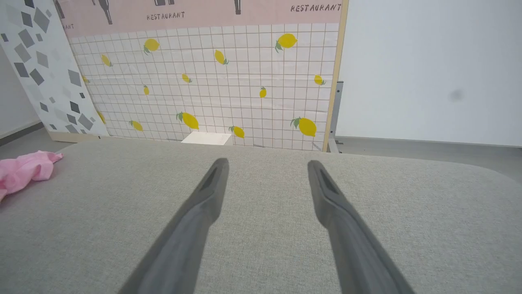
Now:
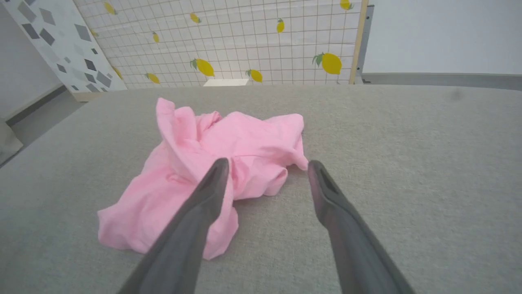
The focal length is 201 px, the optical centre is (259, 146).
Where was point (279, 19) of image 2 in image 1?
[262, 87]
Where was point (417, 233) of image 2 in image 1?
out of view
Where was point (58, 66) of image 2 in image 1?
[41, 104]
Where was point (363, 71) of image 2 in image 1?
[336, 134]
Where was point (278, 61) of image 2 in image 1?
[259, 121]
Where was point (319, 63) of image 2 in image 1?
[296, 126]
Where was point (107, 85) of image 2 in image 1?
[88, 128]
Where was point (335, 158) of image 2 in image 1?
[305, 229]
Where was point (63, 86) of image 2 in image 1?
[40, 124]
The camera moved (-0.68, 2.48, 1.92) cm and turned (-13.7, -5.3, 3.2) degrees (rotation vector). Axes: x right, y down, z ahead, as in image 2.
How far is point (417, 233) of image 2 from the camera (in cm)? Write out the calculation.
Match in image 1: out of view, so can't triangulate
Depth by eye ≈ 17.7 cm
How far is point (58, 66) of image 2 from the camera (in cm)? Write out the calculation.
Match in image 1: (41, 104)
Lens distortion: too large to triangulate
Depth by eye ≈ 111.7 cm
